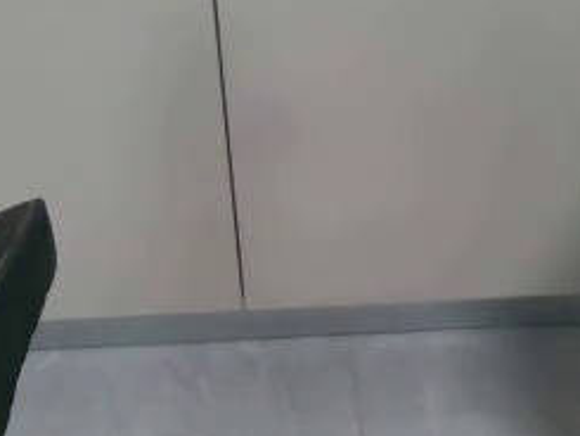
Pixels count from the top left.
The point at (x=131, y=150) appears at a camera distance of 679 millimeters.
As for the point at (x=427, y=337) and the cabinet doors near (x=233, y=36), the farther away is the point at (x=427, y=337).
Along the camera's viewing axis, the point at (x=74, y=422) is 853 millimeters out.
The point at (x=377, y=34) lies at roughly 621 millimeters from the camera.
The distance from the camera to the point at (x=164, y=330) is 940 millimeters.
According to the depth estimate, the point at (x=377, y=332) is 964 millimeters from the camera.
